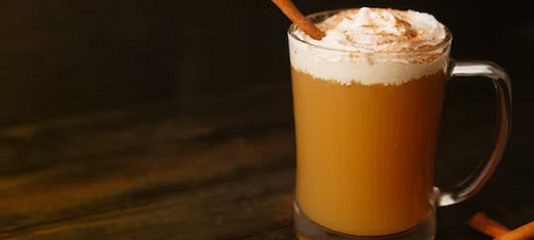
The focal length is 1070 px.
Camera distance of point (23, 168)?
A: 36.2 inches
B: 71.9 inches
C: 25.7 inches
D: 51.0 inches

C

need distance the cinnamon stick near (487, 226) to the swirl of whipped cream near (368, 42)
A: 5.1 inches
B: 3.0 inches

A

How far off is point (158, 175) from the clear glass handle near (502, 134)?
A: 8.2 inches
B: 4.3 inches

A

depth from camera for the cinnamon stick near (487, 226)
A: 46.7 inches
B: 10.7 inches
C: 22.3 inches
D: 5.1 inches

C

